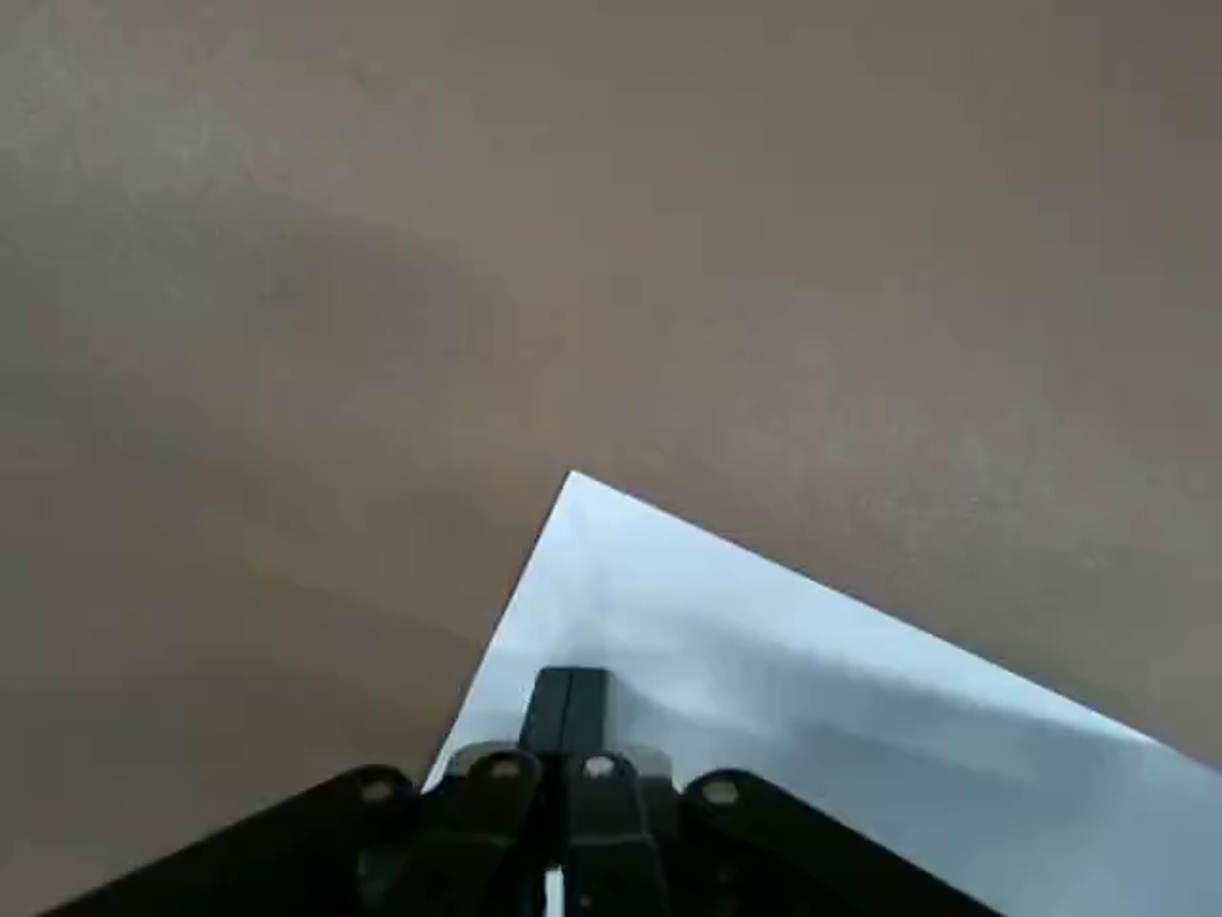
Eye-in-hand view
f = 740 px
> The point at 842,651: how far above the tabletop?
It's 0.0 cm up.
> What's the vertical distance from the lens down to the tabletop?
It's 15.2 cm up.
